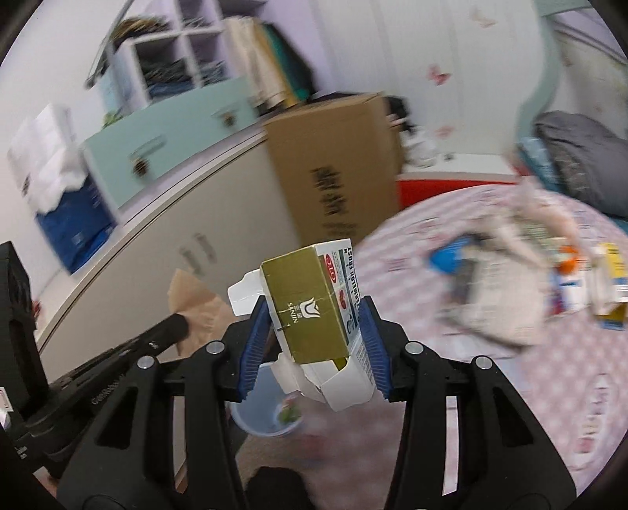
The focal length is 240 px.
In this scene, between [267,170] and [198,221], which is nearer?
[198,221]

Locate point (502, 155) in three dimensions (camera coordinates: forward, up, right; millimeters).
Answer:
(1078, 525, 1136)

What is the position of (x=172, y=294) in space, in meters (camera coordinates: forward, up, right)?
(0.156, -0.039, -0.107)

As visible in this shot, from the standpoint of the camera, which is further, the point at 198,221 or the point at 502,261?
the point at 198,221

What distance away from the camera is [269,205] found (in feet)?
3.232

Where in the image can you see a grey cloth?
(580, 156)

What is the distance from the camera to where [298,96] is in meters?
0.964

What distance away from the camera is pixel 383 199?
87.7 centimetres

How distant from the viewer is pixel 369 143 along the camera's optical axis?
75.3cm

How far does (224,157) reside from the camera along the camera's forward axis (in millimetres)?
793

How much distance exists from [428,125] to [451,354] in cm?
140.0

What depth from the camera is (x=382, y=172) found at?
80.7cm

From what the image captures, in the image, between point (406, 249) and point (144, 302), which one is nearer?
point (406, 249)

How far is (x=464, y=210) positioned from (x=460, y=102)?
1.186 m

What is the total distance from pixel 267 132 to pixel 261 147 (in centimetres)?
7.5

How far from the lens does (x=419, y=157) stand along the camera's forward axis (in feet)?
3.716

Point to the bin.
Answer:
(255, 420)

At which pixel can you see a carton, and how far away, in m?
[314,306], 0.099 m

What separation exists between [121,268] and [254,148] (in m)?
0.645

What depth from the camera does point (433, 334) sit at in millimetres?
187
